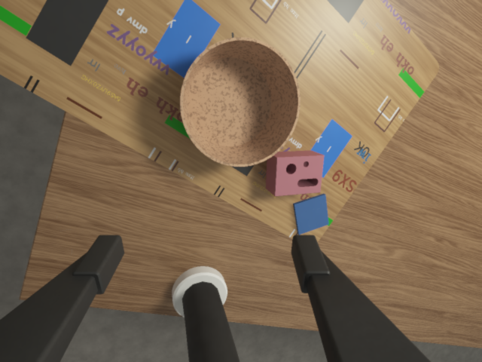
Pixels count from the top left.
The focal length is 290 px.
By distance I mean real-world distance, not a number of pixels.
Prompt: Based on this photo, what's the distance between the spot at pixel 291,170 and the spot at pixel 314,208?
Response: around 10 centimeters

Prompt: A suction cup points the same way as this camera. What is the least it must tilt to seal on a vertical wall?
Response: around 67 deg

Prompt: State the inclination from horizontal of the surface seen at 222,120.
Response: around 0 deg

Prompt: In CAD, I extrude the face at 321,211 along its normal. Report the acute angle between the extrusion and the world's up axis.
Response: around 0 deg

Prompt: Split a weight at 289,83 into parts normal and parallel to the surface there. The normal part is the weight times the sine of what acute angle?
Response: around 6 deg

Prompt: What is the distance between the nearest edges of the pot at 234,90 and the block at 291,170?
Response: around 2 centimeters

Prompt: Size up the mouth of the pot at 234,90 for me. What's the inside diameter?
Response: around 15 centimeters

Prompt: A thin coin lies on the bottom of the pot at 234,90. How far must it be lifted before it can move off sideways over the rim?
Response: around 6 centimeters

